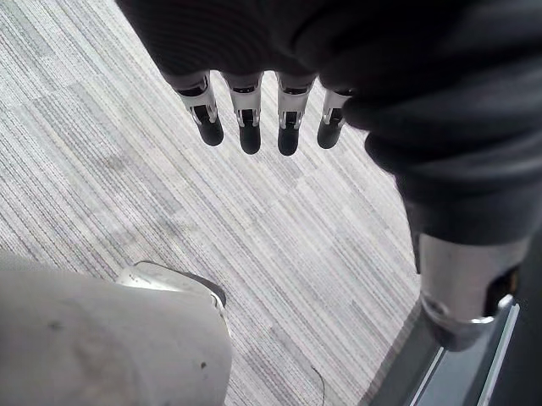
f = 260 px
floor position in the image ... <279, 238>
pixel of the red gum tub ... red gum tub not visible
